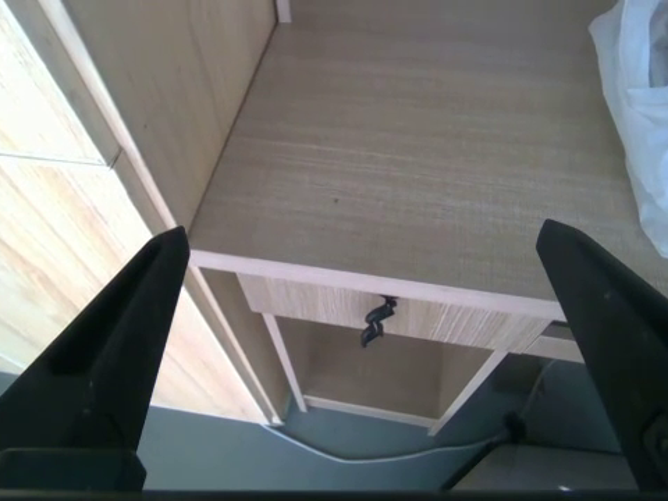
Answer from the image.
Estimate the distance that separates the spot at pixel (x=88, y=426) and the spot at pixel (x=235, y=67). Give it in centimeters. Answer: ~40.5 centimeters
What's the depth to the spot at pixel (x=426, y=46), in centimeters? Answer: The camera is 49.8 centimeters from the spot at pixel (x=426, y=46).
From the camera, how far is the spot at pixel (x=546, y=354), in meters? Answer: It's 0.467 meters away.
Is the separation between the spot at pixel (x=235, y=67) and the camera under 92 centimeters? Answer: yes
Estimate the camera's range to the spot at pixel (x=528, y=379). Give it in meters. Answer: Maybe 1.008 meters.
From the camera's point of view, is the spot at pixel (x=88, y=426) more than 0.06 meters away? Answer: yes
